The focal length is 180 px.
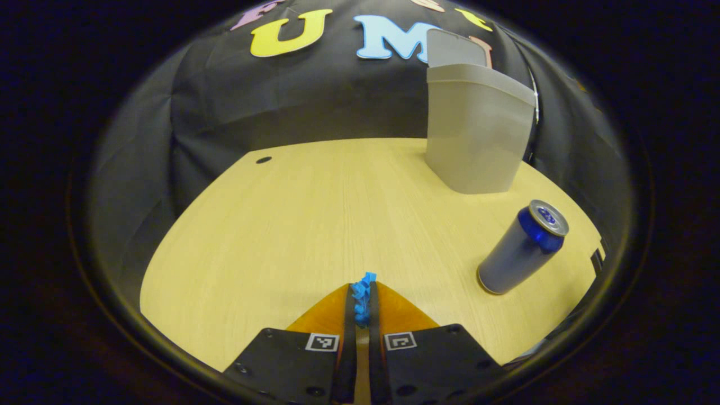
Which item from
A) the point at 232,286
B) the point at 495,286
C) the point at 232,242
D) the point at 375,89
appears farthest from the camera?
the point at 375,89

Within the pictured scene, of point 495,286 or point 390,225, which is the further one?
point 390,225

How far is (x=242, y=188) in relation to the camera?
39.2cm

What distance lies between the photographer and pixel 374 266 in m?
0.214

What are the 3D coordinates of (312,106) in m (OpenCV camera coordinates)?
(-0.175, -0.437, 0.569)

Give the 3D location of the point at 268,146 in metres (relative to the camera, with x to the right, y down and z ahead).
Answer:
(-0.391, -0.301, 0.668)

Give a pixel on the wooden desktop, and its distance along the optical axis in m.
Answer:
(315, 214), 0.303 m

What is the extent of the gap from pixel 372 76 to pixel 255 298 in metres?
0.764

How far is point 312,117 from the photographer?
0.601 metres

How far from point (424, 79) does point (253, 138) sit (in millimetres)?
756

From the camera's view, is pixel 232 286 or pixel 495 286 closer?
pixel 495 286

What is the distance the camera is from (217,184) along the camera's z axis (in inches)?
16.70

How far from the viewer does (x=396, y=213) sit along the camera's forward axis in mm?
297

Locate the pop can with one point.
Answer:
(522, 247)

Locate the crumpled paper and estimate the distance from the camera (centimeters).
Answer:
[361,297], 11.3 centimeters

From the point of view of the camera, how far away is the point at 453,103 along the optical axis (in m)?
0.254

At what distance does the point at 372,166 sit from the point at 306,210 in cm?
23.3

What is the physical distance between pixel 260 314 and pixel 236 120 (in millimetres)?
809

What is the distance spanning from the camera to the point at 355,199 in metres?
0.334

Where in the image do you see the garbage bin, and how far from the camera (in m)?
[475, 132], 0.257 m

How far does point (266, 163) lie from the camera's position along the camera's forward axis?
52.1cm
